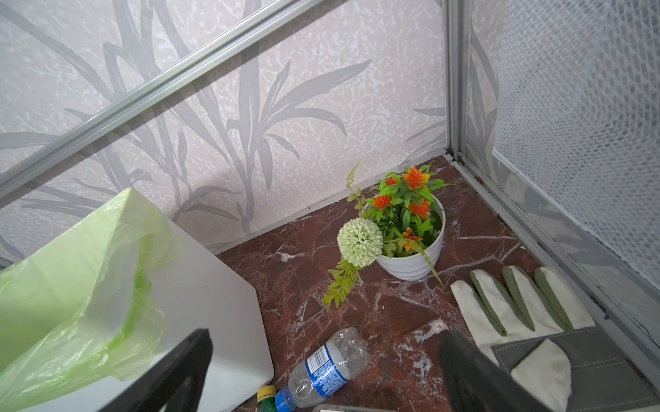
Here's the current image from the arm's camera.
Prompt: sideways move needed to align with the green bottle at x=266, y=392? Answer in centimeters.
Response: 8.4 cm to the left

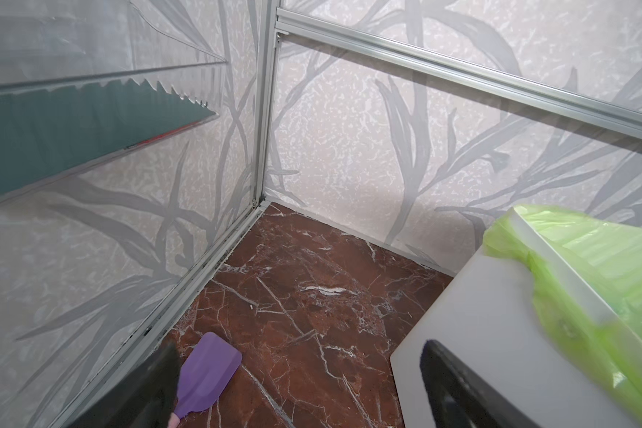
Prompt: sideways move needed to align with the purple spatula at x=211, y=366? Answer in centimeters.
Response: 12.8 cm to the left

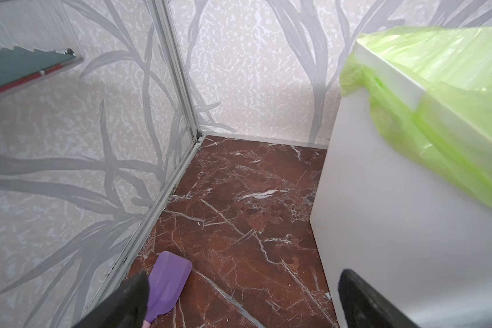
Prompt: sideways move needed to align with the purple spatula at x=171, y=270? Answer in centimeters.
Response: 12.8 cm to the left

